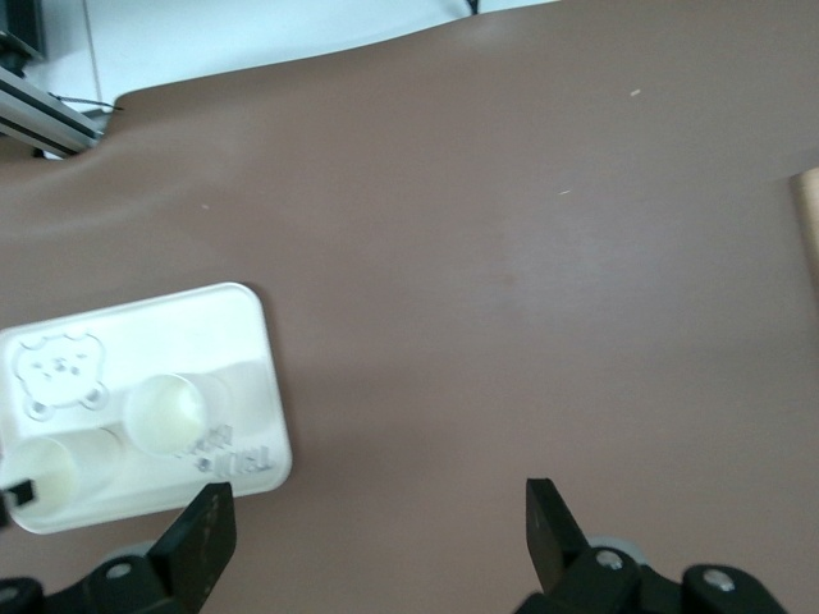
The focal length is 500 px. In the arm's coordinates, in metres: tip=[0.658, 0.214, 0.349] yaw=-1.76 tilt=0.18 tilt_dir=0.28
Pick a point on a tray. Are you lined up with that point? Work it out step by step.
Tray: at (245, 320)
Going straight down, the gripper lands at: (427, 381)
Error right in the picture ≈ -0.192 m
Error up in the picture ≈ 0.065 m
Picture right, in the arm's axes = (cos(yaw), sin(yaw)) = (cos(-1.76), sin(-1.76)) = (-0.188, -0.982)
Picture up, in the arm's axes = (-sin(yaw), cos(yaw)) = (0.982, -0.188)
Move = error right · picture right + error up · picture up = -0.192 · (-0.188, -0.982) + 0.065 · (0.982, -0.188) = (0.100, 0.176) m
Target = tip + move = (0.658, 0.214) + (0.100, 0.176) = (0.758, 0.390) m
Length of the move = √(0.100² + 0.176²) = 0.202 m
Lined up (within 0.02 m)? 0.202 ≥ 0.02, so no
